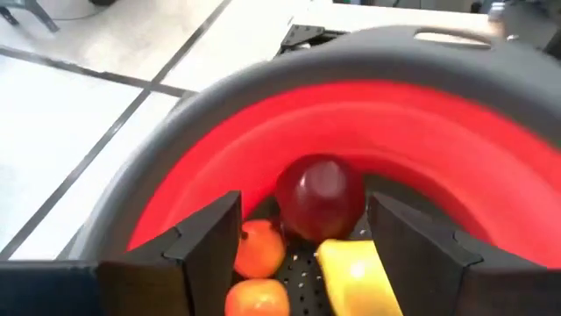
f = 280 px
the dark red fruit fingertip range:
3.1 cm
